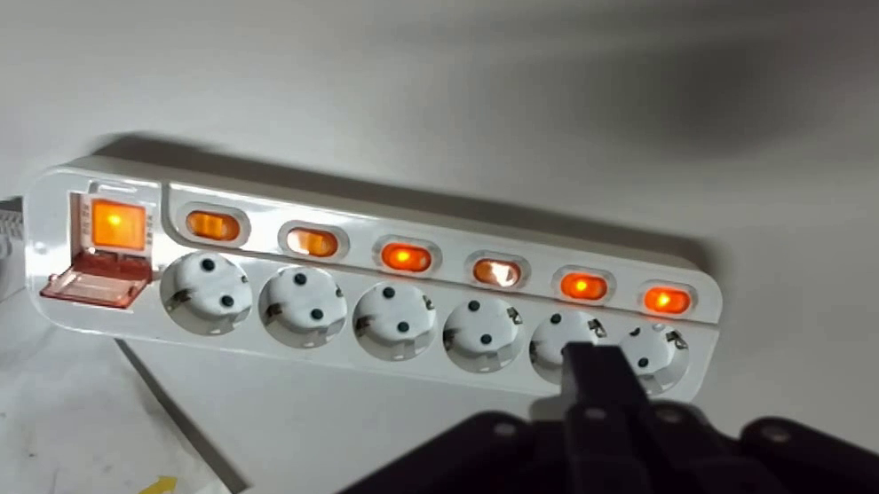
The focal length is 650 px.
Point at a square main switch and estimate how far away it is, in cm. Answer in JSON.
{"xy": [119, 223], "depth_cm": 28.0}
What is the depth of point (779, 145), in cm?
32.3
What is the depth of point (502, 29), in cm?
29.2
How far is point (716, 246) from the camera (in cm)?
33.9
